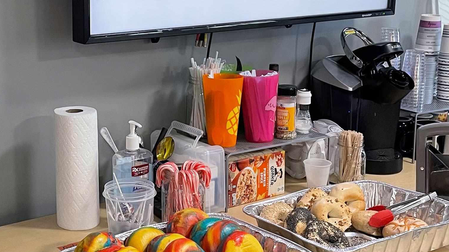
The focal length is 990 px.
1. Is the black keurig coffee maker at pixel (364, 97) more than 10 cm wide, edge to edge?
yes
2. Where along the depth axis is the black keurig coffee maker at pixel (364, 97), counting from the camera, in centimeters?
263.5 cm
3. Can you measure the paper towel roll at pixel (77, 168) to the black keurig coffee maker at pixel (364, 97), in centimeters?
85.9 cm
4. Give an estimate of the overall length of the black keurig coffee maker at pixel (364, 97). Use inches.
16.0 in
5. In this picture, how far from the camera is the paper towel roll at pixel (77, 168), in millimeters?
2282 mm
